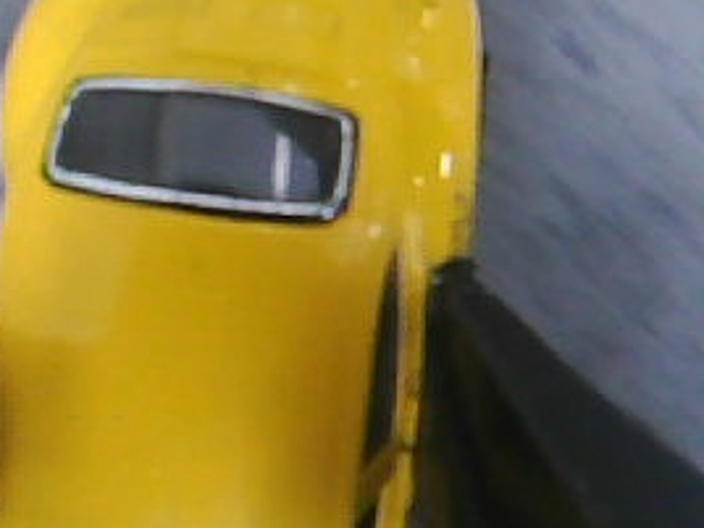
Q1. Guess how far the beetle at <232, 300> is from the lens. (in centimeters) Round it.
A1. Roughly 11 centimeters

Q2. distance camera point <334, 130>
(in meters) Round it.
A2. Roughly 0.11 meters

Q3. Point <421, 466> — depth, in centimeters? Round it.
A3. Roughly 12 centimeters

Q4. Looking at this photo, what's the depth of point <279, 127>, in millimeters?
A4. Roughly 110 millimeters

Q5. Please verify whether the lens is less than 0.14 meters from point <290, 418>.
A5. Yes

